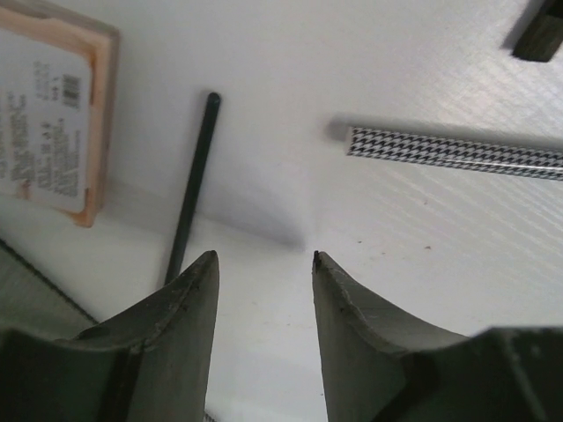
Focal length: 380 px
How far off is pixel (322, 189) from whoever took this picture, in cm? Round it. 14 cm
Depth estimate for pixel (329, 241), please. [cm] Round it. 16 cm
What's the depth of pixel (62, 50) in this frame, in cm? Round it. 9 cm
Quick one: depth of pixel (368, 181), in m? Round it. 0.13 m
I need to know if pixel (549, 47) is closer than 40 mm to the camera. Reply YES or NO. NO
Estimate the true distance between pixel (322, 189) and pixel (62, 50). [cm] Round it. 9 cm
